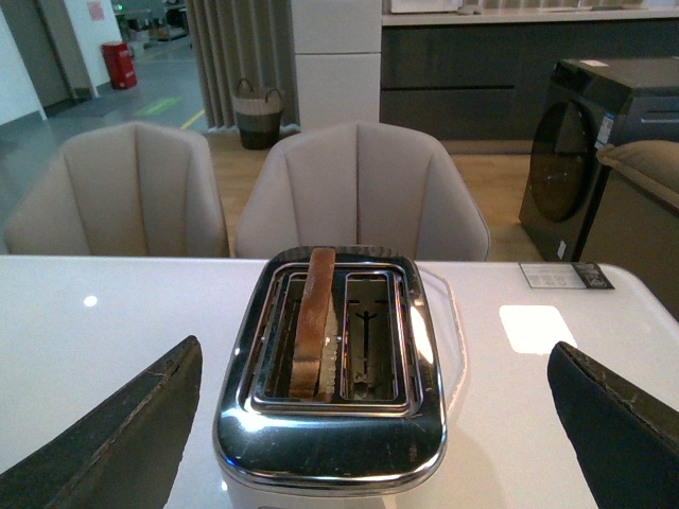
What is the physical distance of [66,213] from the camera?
944 mm

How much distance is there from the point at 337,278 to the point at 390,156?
0.555 metres

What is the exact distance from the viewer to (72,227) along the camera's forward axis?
95.8 centimetres

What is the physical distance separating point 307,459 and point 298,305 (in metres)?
0.154

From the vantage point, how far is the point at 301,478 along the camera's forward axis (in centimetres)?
24.3

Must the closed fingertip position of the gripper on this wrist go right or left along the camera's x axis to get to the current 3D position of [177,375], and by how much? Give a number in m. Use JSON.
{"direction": "left", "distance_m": 0.041}

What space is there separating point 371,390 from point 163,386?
43.7cm

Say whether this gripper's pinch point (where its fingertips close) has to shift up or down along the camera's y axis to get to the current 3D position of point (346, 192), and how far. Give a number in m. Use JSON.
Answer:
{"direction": "up", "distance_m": 0.168}

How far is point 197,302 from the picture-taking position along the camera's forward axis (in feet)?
2.242

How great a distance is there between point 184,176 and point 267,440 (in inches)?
30.80

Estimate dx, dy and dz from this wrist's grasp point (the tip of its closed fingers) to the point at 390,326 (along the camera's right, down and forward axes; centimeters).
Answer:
(3.4, 3.2, 24.4)

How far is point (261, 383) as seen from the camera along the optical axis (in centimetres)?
29.7

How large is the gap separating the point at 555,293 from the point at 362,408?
527mm

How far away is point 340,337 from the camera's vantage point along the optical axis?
32.8 cm

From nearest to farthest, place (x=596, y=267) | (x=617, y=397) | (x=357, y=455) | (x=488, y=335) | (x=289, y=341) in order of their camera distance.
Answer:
(x=617, y=397)
(x=357, y=455)
(x=289, y=341)
(x=488, y=335)
(x=596, y=267)

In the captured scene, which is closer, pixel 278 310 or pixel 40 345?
pixel 278 310

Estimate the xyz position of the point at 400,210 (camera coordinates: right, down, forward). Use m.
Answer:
(0.130, -0.104, 0.904)

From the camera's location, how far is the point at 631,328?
2.013 ft

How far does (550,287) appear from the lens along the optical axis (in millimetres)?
689

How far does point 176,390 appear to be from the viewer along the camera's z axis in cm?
8.5

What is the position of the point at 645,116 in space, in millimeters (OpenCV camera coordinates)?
(1082, -507, 1479)

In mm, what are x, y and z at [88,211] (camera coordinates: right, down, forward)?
(-579, -110, 966)

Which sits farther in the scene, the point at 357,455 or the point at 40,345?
the point at 40,345

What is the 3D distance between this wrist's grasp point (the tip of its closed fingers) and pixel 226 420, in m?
0.207

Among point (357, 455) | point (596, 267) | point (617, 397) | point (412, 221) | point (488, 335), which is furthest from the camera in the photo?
point (412, 221)

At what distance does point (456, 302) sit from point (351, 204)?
0.362 meters
